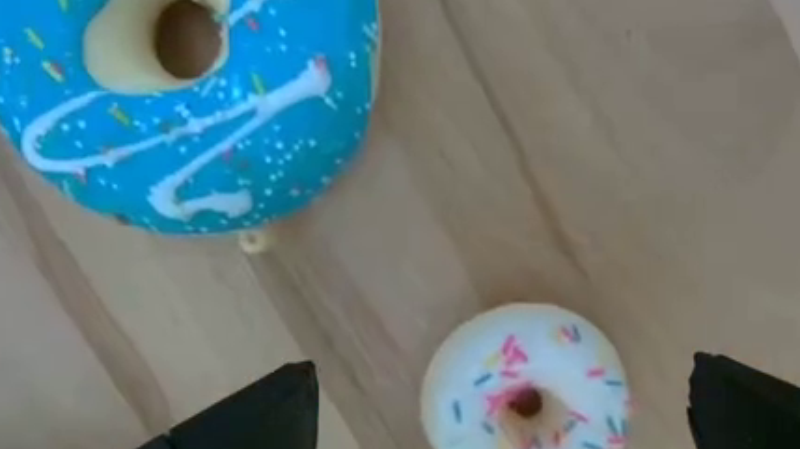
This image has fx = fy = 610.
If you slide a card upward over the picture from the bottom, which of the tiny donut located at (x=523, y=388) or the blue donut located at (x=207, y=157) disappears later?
The blue donut.
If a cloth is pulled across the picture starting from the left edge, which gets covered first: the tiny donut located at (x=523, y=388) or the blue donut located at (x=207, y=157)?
The blue donut.
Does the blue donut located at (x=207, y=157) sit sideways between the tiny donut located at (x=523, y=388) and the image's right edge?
No.
